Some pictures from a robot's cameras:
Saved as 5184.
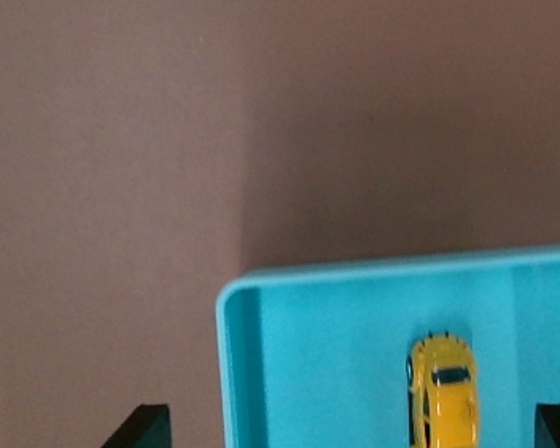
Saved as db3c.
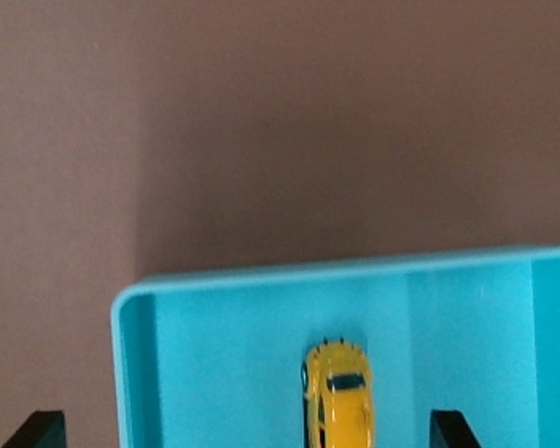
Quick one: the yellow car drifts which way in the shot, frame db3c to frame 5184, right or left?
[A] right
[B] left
A
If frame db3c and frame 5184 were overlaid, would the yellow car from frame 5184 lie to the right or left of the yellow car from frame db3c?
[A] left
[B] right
B
